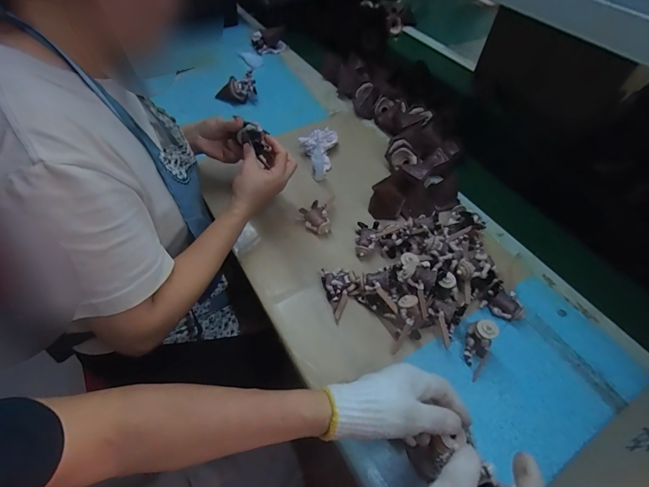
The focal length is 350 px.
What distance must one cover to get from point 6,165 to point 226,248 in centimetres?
26.1

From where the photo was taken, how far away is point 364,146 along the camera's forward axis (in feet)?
2.554

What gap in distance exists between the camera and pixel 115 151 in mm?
389

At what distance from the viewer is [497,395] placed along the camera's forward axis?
458mm

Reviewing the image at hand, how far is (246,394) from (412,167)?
488 mm

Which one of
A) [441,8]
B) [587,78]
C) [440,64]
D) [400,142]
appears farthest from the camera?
[441,8]

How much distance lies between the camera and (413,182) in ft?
2.089

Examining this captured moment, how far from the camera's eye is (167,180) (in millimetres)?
483

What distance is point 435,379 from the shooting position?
1.285 ft

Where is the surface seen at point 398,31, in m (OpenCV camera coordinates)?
(0.241, -0.689, 1.124)

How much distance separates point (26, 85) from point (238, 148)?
0.303m

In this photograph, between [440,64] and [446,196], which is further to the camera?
[440,64]

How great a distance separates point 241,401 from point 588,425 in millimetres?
430

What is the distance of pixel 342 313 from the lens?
0.523 metres

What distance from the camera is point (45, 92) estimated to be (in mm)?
333

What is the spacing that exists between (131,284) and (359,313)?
0.309m

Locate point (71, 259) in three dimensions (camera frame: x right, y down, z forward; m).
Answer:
(-0.260, 0.016, 0.356)

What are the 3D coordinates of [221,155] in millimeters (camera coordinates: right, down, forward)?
(-183, -157, 616)

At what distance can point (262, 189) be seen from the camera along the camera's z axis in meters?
0.520

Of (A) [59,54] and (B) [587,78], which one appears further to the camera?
(B) [587,78]

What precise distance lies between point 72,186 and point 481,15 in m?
1.518

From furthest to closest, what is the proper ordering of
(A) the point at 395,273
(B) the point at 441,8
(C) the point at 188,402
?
(B) the point at 441,8
(A) the point at 395,273
(C) the point at 188,402

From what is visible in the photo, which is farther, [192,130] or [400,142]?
[400,142]
